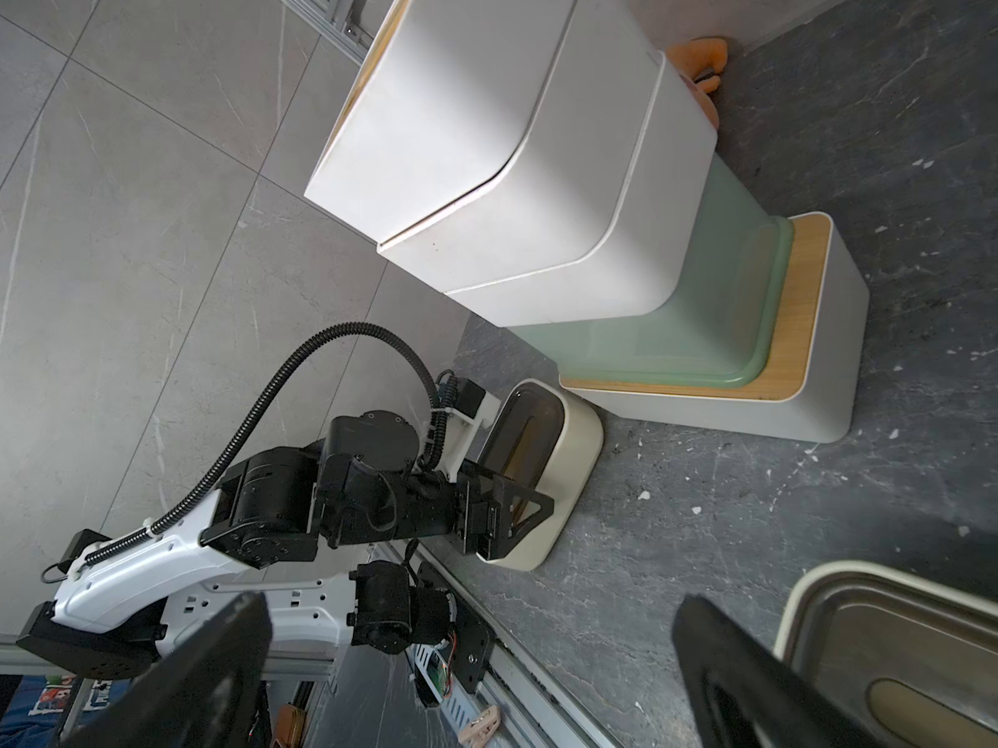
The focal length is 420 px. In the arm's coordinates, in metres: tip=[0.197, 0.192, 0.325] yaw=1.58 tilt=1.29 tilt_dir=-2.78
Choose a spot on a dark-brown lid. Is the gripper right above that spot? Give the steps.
Dark-brown lid: pixel (535, 423)
Spot straight below the gripper: (841, 681)
Error right in the image ≈ -0.191 m
Error up in the image ≈ 0.236 m
Image right, in the arm's axes = (cos(yaw), sin(yaw)) = (cos(1.58), sin(1.58)) = (-0.009, 1.000)
Image up, in the arm's axes = (-sin(yaw), cos(yaw)) = (-1.000, -0.009)
Move = error right × image right + error up × image up = -0.191 × (-0.009, 1.000) + 0.236 × (-1.000, -0.009) = (-0.234, -0.193) m
Goal = tip + move = (0.197, 0.192) + (-0.234, -0.193) = (-0.037, -0.001) m
Length of the move = √((-0.234)² + (-0.193)²) = 0.303 m
Lined up (within 0.02 m)? 0.303 ≥ 0.02, so no
